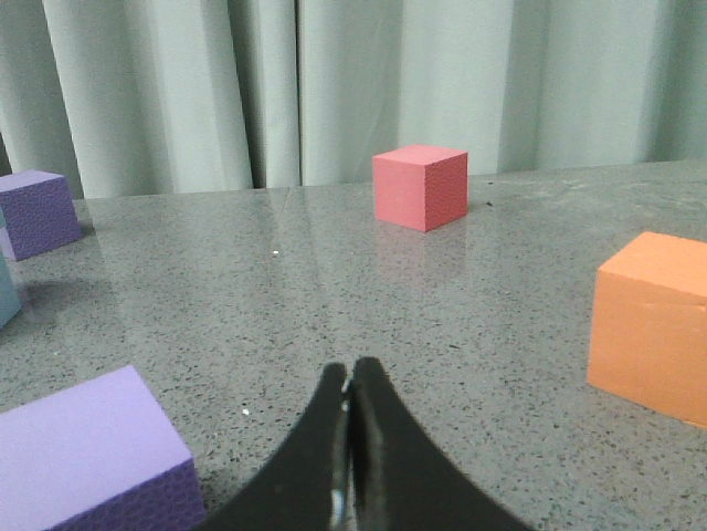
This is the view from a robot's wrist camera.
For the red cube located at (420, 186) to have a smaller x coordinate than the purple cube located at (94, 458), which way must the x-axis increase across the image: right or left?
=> left
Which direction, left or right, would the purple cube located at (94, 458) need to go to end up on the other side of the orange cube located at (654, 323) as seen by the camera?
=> right
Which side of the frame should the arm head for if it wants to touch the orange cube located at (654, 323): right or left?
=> right
